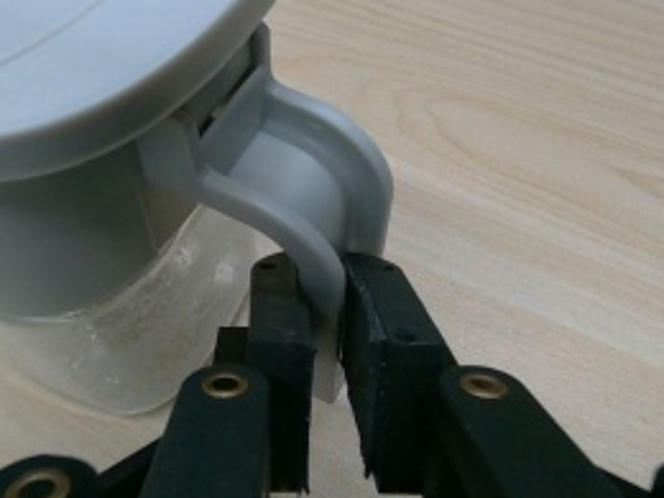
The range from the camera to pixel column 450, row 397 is 2.8 inches.
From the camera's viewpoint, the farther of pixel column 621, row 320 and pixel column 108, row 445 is pixel column 621, row 320.
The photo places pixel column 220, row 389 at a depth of 2.8 inches.
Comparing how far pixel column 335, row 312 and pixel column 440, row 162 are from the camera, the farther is pixel column 440, row 162.
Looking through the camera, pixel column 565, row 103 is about 8.8 inches away.
